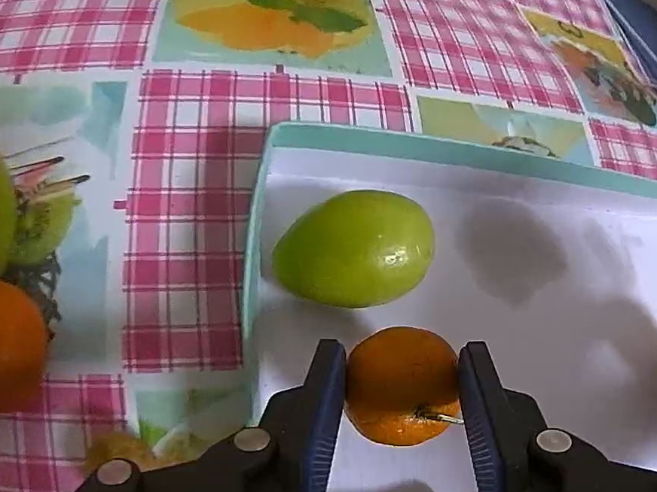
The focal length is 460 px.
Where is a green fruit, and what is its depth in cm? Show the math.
Location: (361, 249)
Edges: (274, 248), (433, 248)
Apparent size = 433 − 274 = 159 px
Real size ≈ 5.0 cm
Distance = focal length × real size ÷ apparent size = 460 × 5.0 ÷ 159 = 14.5 cm
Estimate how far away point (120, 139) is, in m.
0.154
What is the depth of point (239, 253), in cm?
15.8
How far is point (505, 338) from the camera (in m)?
0.179
